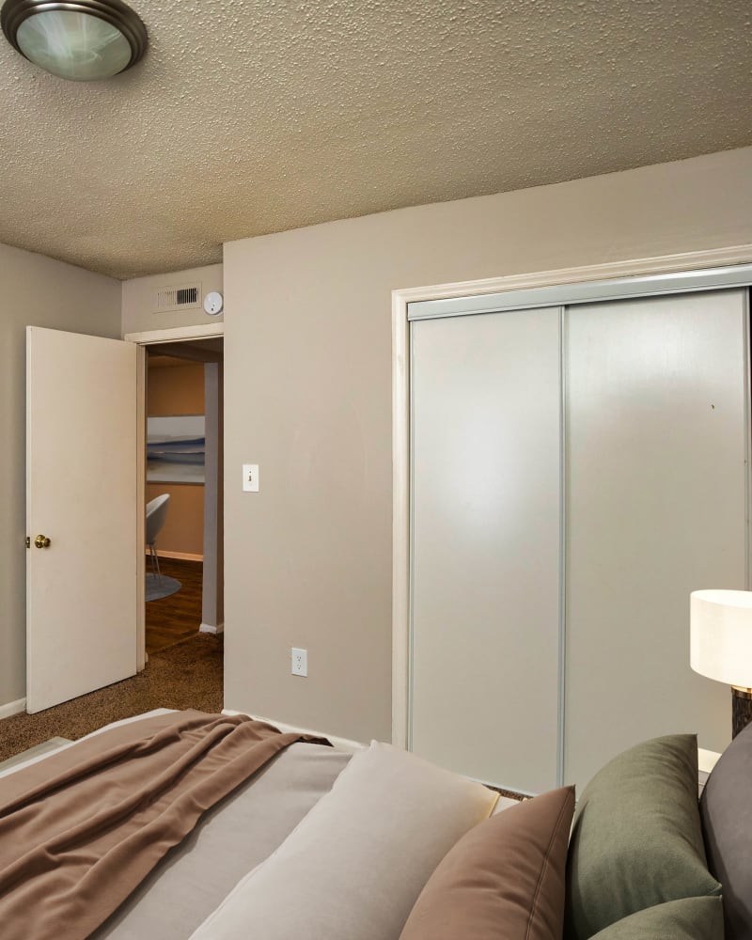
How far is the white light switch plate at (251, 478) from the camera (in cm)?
307.4
